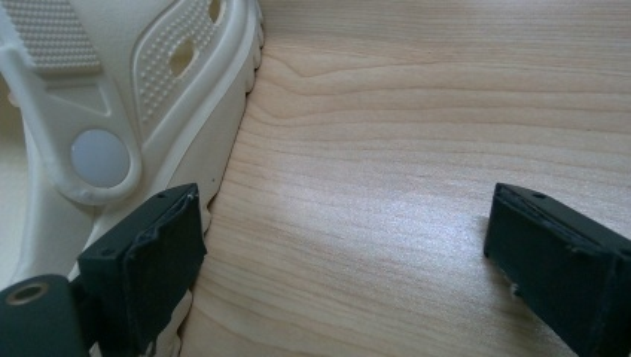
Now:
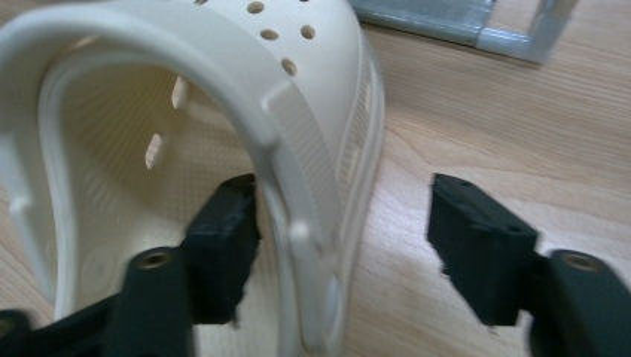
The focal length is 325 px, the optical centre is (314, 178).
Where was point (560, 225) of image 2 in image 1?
[428, 106]
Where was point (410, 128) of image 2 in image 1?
[287, 50]
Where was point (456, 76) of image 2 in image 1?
out of view
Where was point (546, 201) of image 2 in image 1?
[415, 86]
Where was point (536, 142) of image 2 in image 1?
[408, 36]
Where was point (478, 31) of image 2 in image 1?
out of view
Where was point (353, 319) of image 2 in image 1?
[216, 230]
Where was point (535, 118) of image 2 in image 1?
[408, 15]
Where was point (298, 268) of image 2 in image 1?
[11, 92]
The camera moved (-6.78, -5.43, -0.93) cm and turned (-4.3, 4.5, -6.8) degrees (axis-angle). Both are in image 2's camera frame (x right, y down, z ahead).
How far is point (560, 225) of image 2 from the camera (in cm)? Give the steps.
In image 1: (428, 106)
Lens distortion: small
Corrected for the turn = (428, 106) rotated by (4.3, -4.5, 6.8) degrees = (411, 95)
Disparity in x = 411 - 560 = -149 px
Pixels from centre = 411 - 314 = 97 px
Depth = (focal length * move right - pixels from centre * move ahead) / disparity = (325 * (-6.78) - 97 * (-0.93)) / (-149) = (-2203.5 - (-90.21)) / (-149) = -2113.29 / (-149) = 14.2 cm
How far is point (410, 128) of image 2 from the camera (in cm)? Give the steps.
In image 1: (287, 50)
Lens distortion: small
Corrected for the turn = (287, 50) rotated by (4.3, -4.5, 6.8) degrees = (277, 16)
Disparity in x = 277 - 410 = -133 px
Pixels from centre = 277 - 314 = -37 px
Depth = (focal length * move right - pixels from centre * move ahead) / disparity = (325 * (-6.78) - (-37) * (-0.93)) / (-133) = (-2203.5 - 34.41) / (-133) = -2237.91 / (-133) = 16.8 cm
